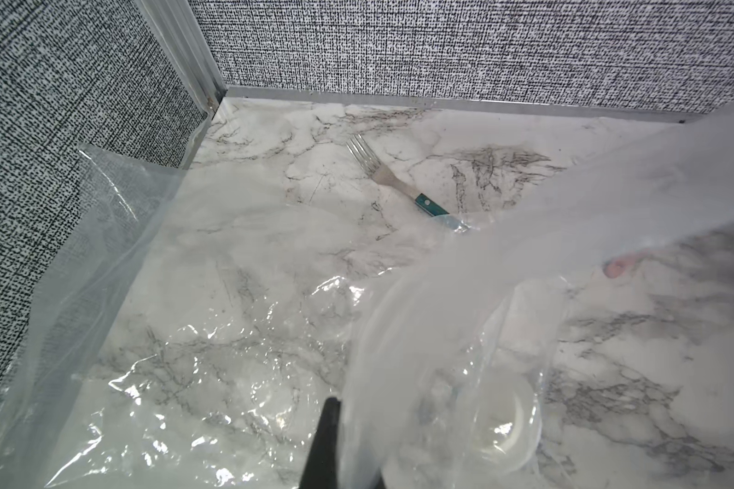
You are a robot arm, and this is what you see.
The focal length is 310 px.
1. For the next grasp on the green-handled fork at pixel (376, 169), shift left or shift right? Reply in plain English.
Aligning the TCP with the green-handled fork at pixel (376, 169) requires a shift to the right.
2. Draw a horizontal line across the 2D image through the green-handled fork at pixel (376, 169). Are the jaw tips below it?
Yes.
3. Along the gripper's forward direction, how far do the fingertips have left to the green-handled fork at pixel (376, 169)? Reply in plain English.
Depth-wise, along the approach, the green-handled fork at pixel (376, 169) lies in front of the fingers by 290 mm.
